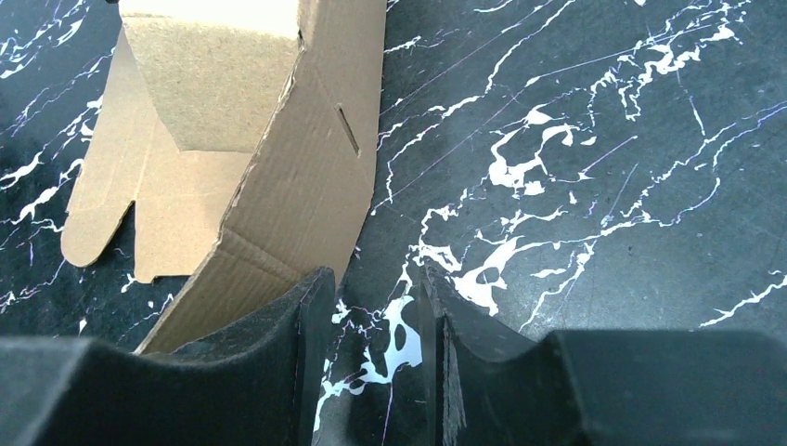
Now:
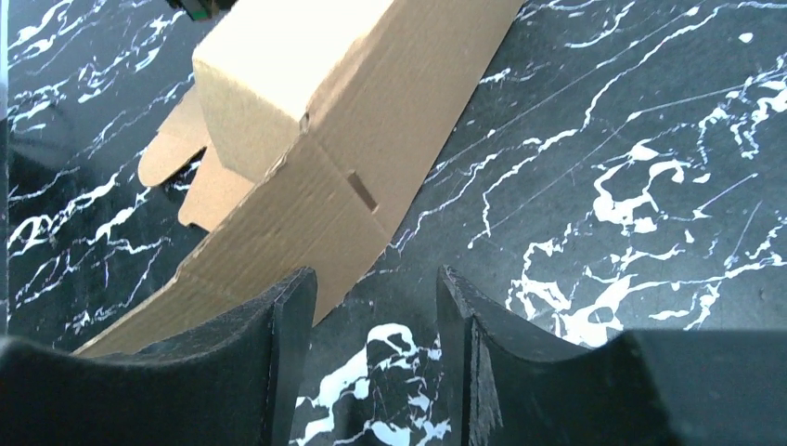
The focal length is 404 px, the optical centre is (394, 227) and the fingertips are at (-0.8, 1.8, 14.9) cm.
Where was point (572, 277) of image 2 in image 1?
[464, 240]
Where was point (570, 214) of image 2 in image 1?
[466, 179]
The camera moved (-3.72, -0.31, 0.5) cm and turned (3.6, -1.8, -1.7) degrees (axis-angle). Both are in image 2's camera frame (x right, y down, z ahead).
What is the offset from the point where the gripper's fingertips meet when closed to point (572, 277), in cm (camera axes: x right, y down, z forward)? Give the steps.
Match in image 1: (464, 240)
Lens distortion: small
Without the rotation = (464, 240) rotated by (-3.6, 1.8, 1.7) degrees = (477, 268)
Parallax in x = 477 - 572 = -95 px
Pixels from centre = 477 - 394 = 83 px
Depth = (focal length * move right - pixels from centre * move ahead) / parallax = (404 * (-3.72) - 83 * 0.5) / (-95) = (-1502.88 - 41.5) / (-95) = -1544.38 / (-95) = 16.3 cm
Right of the camera = (x - centre x) * depth / focal length = (572 - 394) * 16.3 / 404 = 7.2 cm
Down from the camera = (y - centre y) * depth / focal length = (277 - 227) * 16.3 / 404 = 2.0 cm
From the fingertips = (right, down, depth) - fingertips = (7.2, 2.0, 16.3) - (-0.8, 1.8, 14.9) = (8.0, 0.2, 1.4) cm
If I closed now, would that point be between the fingertips? no
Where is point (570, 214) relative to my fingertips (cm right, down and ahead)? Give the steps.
Match in image 1: (466, 179)
Lens distortion: small
Without the rotation = (466, 179) rotated by (-3.6, 1.8, 1.7) degrees = (480, 207)
Parallax in x = 480 - 570 = -90 px
Pixels from centre = 480 - 394 = 86 px
Depth = (focal length * move right - pixels from centre * move ahead) / parallax = (404 * (-3.72) - 86 * 0.5) / (-90) = (-1502.88 - 43) / (-90) = -1545.88 / (-90) = 17.2 cm
Right of the camera = (x - centre x) * depth / focal length = (570 - 394) * 17.2 / 404 = 7.5 cm
Down from the camera = (y - centre y) * depth / focal length = (214 - 227) * 17.2 / 404 = -0.6 cm
From the fingertips = (right, down, depth) - fingertips = (7.5, -0.6, 17.2) - (-0.8, 1.8, 14.9) = (8.3, -2.4, 2.3) cm
If I closed now, would that point be between the fingertips? no
